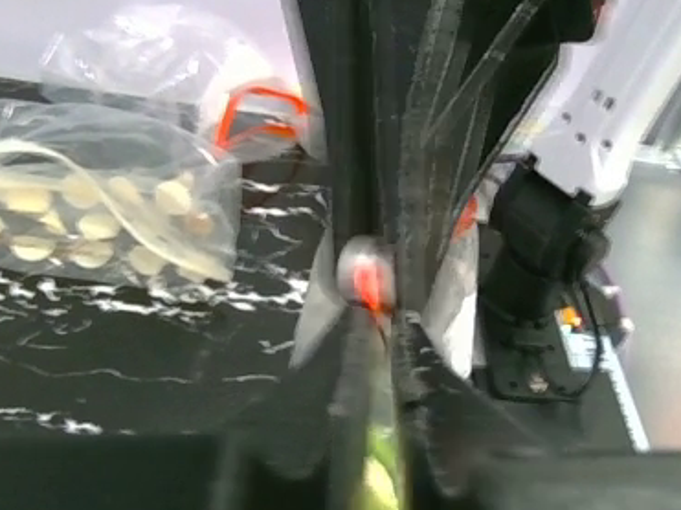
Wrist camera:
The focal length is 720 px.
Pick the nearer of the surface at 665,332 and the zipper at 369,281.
The zipper at 369,281.
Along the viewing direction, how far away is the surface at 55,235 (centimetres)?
55.1 cm.
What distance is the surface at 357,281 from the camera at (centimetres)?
14.8 cm.
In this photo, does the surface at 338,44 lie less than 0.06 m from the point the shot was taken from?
No.
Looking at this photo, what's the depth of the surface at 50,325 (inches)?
20.7 in.
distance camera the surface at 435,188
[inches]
5.8 in.
